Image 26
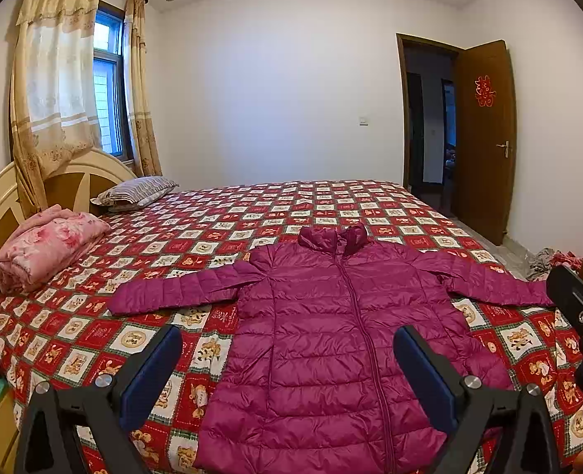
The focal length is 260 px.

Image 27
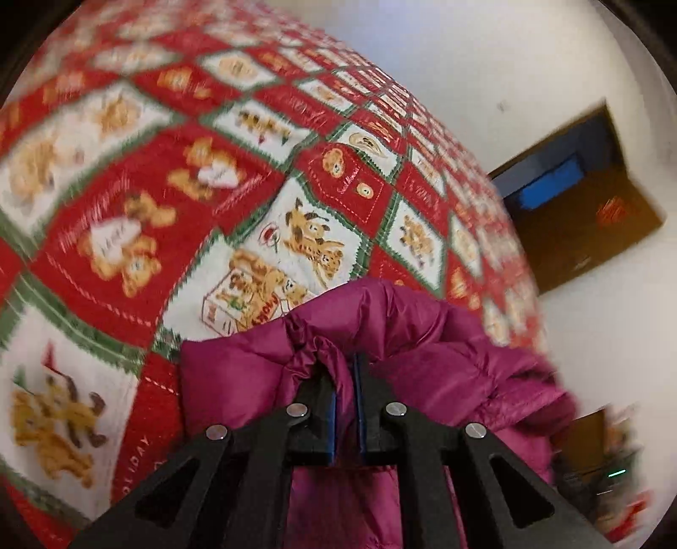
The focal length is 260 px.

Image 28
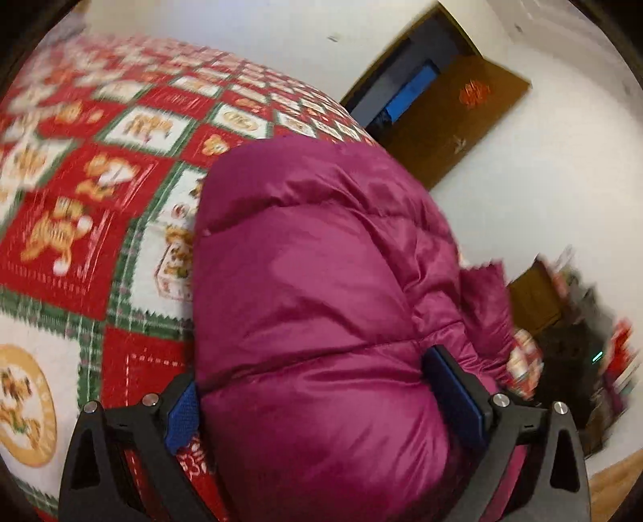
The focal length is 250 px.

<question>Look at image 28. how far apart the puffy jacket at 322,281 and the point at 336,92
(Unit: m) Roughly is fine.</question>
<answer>2.4 m</answer>
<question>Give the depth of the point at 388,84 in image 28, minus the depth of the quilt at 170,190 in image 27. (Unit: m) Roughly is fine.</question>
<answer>2.8 m</answer>
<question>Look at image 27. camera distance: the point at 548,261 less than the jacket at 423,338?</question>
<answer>no</answer>
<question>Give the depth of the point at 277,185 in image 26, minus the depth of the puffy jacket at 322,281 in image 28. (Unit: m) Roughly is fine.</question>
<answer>1.5 m</answer>
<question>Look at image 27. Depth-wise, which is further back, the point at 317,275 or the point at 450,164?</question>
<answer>the point at 450,164</answer>
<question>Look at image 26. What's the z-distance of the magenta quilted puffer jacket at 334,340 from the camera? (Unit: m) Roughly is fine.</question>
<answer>0.4 m</answer>
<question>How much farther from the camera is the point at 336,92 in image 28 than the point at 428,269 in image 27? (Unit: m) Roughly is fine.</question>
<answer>1.5 m</answer>
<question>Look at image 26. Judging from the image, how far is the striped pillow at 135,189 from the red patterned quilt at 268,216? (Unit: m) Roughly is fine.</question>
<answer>1.0 m</answer>
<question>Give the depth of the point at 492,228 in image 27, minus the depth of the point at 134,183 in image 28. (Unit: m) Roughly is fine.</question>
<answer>0.4 m</answer>
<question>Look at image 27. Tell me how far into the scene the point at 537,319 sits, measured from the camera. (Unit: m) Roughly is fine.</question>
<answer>0.6 m</answer>
